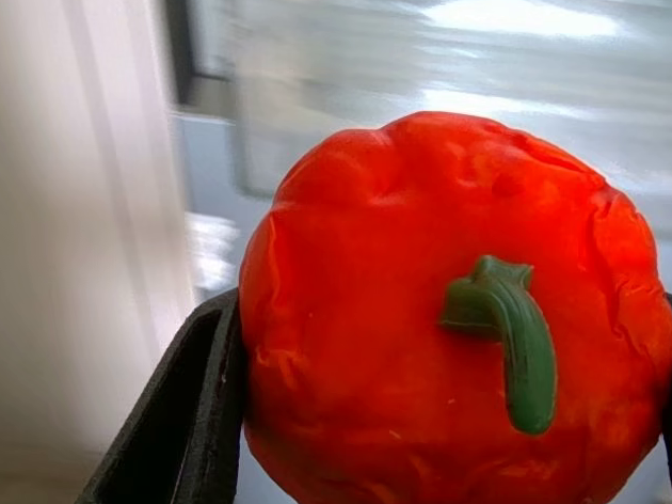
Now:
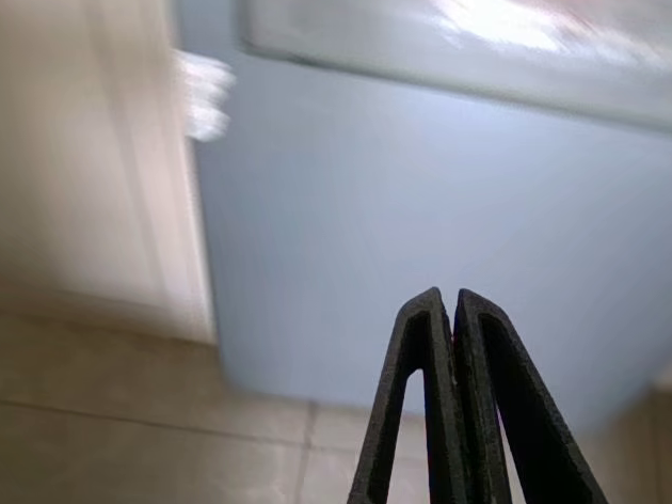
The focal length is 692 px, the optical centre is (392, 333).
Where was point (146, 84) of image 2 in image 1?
[161, 247]
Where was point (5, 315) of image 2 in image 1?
[25, 479]
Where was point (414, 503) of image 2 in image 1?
out of view
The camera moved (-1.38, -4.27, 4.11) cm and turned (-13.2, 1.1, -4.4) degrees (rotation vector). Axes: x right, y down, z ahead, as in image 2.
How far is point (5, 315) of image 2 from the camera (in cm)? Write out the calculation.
Same point in image 1: (25, 479)
Lens distortion: small
With the camera's turn undone = (25, 479) rotated by (13.2, -1.1, 4.4) degrees = (10, 290)
Disparity in y = 290 - 315 = -25 px
Pixels from centre = 290 - 333 = -43 px
Depth = (focal length × move down - pixels from centre × move ahead) / disparity = (692 × (-4.27) - (-43) × 4.11) / (-25) = (-2954.84 - (-176.73)) / (-25) = -2778.11 / (-25) = 111.1 cm
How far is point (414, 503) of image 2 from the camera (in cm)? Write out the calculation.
Same point in image 1: out of view, so can't triangulate
Depth ≈ 106.3 cm
